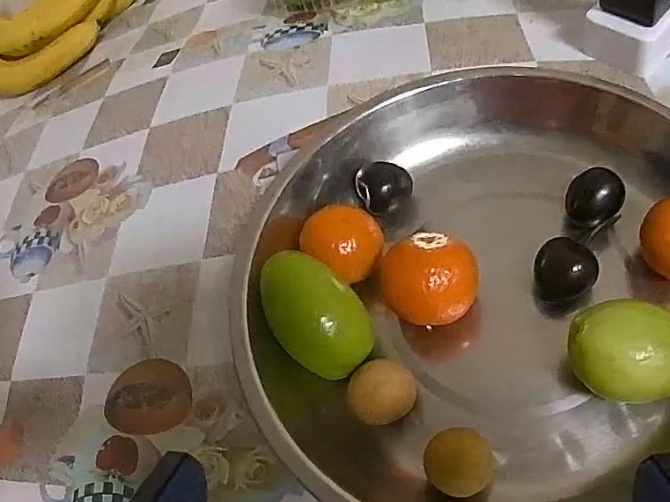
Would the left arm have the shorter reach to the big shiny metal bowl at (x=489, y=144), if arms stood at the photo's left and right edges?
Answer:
no
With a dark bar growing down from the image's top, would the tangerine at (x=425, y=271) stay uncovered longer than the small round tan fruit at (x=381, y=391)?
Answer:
no
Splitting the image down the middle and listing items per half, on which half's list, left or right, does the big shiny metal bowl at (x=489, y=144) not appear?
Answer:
left
